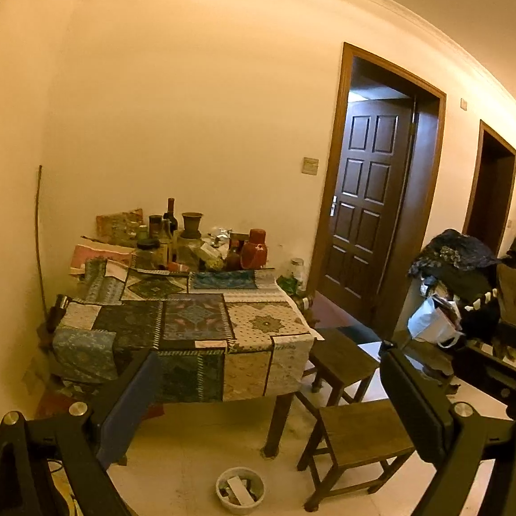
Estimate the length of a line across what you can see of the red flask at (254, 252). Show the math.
Real span ~ 15.5 cm
Opposite edges: (254, 228), (254, 269)
Span in the image = 269 - 228 = 41 px
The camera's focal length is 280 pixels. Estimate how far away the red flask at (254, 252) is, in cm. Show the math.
Depth = focal length * real span / span in the image = 280 * 15.5 / 41 = 105.9 cm
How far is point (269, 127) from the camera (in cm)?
116.4
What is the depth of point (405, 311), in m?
1.87
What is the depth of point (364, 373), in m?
1.03
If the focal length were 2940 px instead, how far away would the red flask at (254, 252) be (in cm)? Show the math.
Depth = focal length * real span / span in the image = 2940 * 15.5 / 41 = 1111.5 cm
